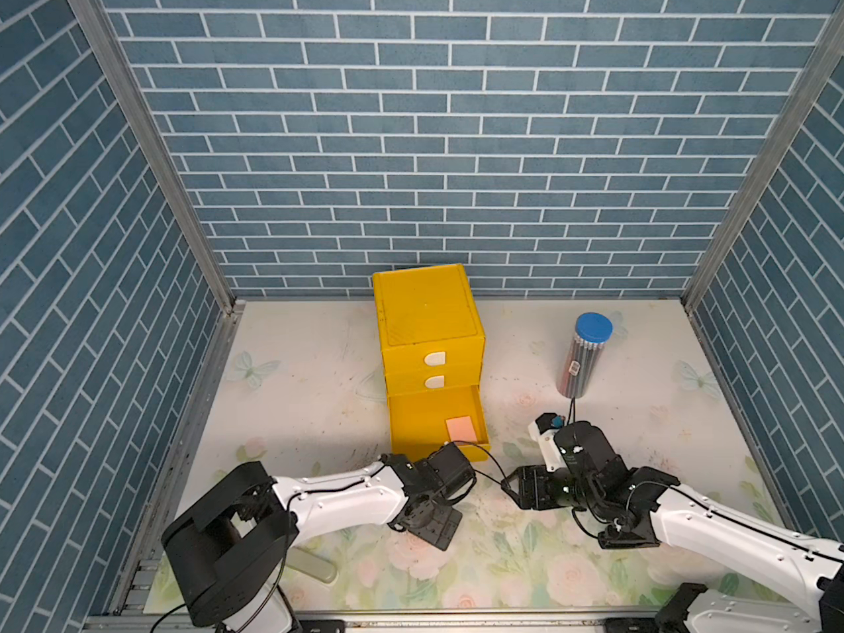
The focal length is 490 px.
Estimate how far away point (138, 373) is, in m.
0.91
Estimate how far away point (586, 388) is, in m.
1.04
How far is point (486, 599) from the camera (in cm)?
80.3
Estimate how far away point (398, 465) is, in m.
0.65
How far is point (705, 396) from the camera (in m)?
1.08
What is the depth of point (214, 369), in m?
1.14
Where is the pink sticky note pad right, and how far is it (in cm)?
(462, 428), 98.4 cm
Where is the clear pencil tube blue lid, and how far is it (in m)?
(593, 329), 0.919 m
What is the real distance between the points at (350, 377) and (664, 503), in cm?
69.9
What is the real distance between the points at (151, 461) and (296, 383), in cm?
31.3
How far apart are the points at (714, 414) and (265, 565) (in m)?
0.95
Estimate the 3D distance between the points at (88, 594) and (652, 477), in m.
0.88
